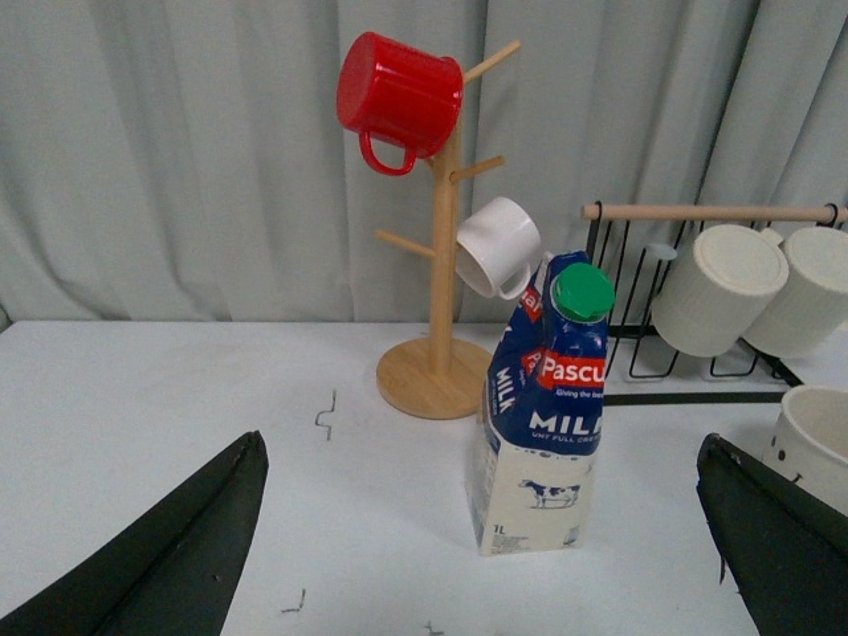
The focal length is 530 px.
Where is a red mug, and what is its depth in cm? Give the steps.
Pixel: (399, 96)
Edge pixels: (374, 169), (414, 49)
Size in the image = √((414 − 374)² + (169 − 49)²) = 126 px
Real size ≈ 8.3 cm
Depth = focal length × real size ÷ size in the image = 530 × 8.3 ÷ 126 = 34.9 cm
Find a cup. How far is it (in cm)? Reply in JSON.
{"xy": [498, 239], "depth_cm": 46.3}
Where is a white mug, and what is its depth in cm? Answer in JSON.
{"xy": [808, 447], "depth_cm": 34.5}
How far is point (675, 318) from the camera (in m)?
0.47
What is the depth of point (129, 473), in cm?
42.8
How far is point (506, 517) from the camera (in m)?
0.35
